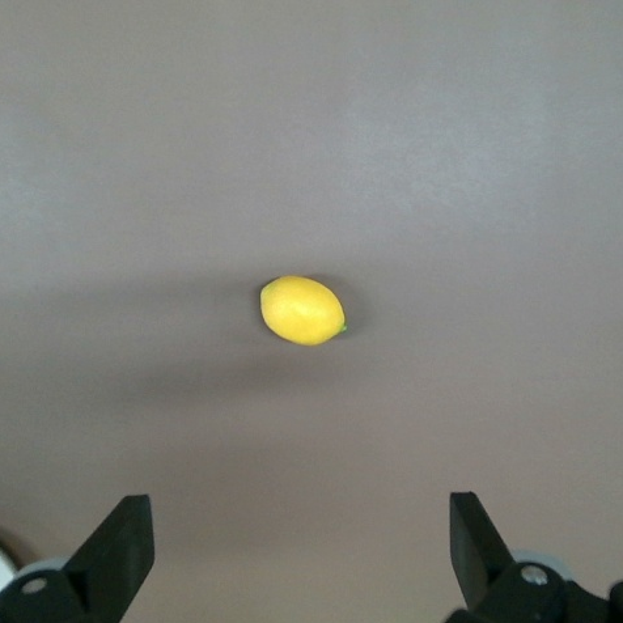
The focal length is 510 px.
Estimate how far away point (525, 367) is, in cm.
54.4
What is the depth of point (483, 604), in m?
0.09
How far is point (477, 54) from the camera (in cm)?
47.8
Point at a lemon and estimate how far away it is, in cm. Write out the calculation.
Pixel: (301, 310)
Opposite edges: (262, 310), (342, 310)
Span in pixels = 342 - 262 = 80 px
Physical span ≈ 7.6 cm
Depth = focal length × physical span / span in pixels = 510 × 7.6 / 80 = 48.5 cm
